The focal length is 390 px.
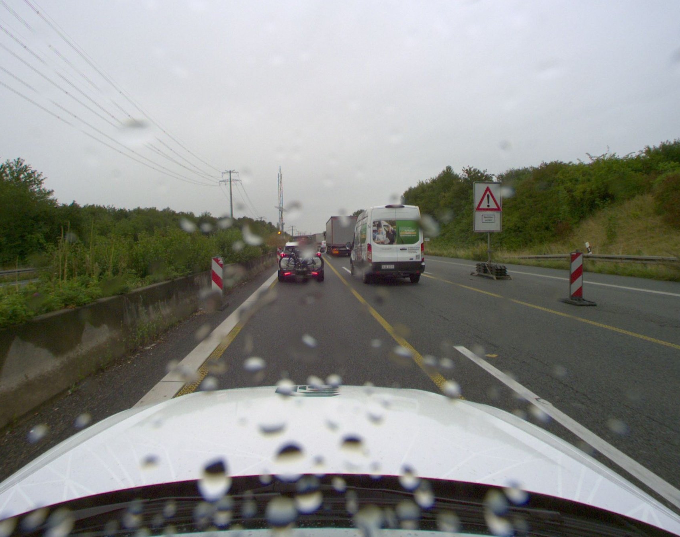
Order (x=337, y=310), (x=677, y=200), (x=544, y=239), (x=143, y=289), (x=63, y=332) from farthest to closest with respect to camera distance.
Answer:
(x=544, y=239), (x=677, y=200), (x=337, y=310), (x=143, y=289), (x=63, y=332)

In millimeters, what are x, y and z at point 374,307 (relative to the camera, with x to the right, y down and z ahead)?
(732, 859, 9123)

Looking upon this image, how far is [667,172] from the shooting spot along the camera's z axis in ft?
81.8

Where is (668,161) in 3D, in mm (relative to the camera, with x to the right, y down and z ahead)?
(22639, -7501, 28870)

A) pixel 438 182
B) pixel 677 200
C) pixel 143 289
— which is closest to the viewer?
pixel 143 289

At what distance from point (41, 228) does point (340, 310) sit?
35499 mm

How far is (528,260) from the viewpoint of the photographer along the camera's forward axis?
2386 cm

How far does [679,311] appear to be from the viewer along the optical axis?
8.55 m

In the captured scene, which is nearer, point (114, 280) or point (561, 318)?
point (114, 280)

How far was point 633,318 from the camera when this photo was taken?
25.5 ft

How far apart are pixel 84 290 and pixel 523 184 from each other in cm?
3776

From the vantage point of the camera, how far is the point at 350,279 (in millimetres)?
15837

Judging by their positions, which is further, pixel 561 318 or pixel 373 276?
pixel 373 276

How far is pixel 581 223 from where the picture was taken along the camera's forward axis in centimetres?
2946

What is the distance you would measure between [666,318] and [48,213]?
41.9 metres

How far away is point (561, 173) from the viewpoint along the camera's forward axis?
1272 inches

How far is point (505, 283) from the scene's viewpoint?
1380 cm

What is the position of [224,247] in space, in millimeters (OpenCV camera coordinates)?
(-4442, -779, 14291)

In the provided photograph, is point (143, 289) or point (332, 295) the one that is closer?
point (143, 289)

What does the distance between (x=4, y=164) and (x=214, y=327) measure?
34190 mm

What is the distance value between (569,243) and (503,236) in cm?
636

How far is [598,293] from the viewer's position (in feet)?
36.5

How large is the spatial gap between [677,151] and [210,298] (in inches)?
1341
